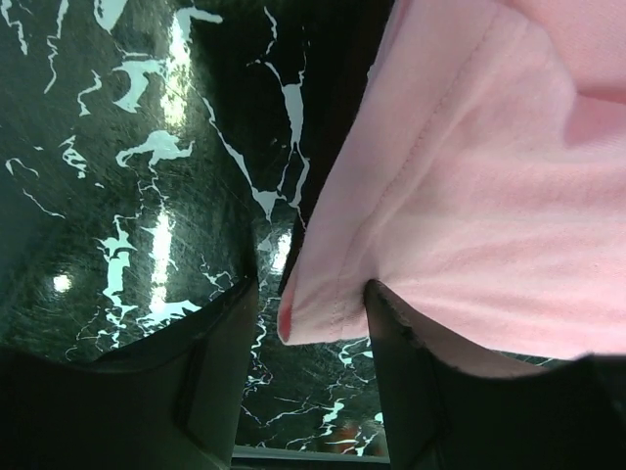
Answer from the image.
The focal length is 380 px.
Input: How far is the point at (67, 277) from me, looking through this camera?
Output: The depth is 5.7 in.
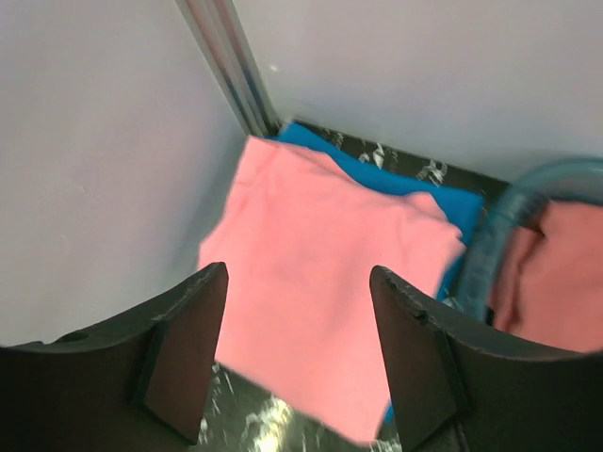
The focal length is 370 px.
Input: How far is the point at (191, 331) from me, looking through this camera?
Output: The depth is 4.2 in.
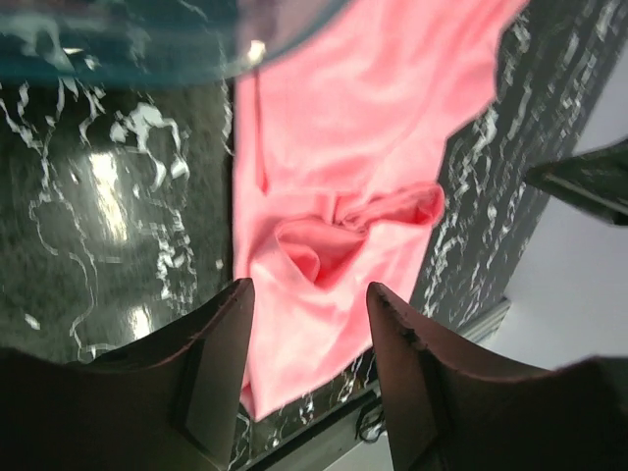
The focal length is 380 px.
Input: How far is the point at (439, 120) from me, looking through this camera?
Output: The depth is 11.1 in.
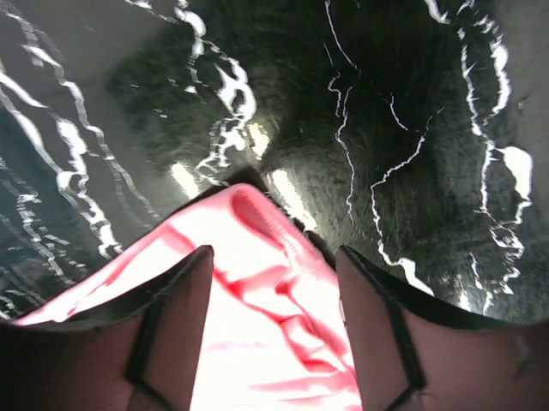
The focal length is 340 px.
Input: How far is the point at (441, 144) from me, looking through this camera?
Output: The depth is 5.6 in.
